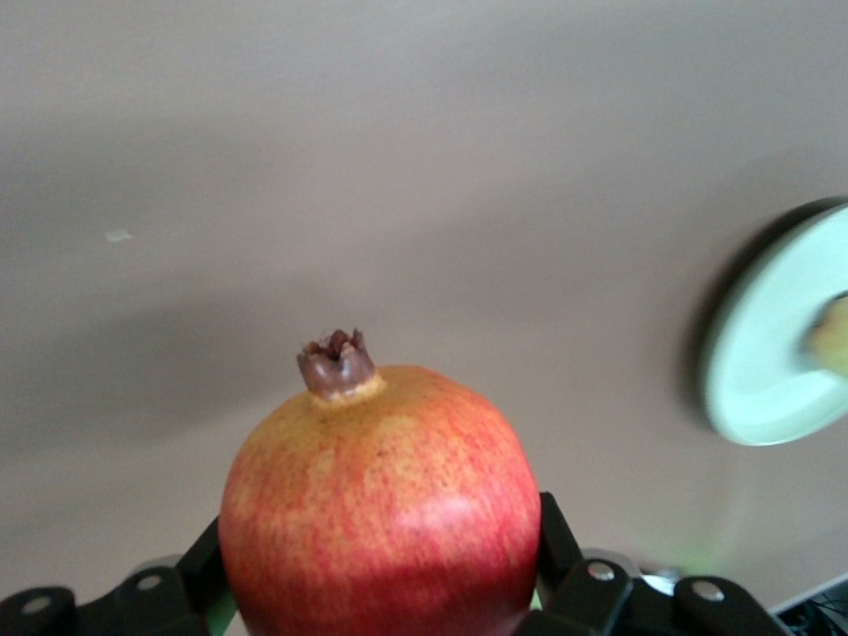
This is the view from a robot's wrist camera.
Prompt: Distance of the fruit at [380, 513] from the gripper fingertips?
1: 6.4 centimetres 2: 12.1 centimetres
Response: 1

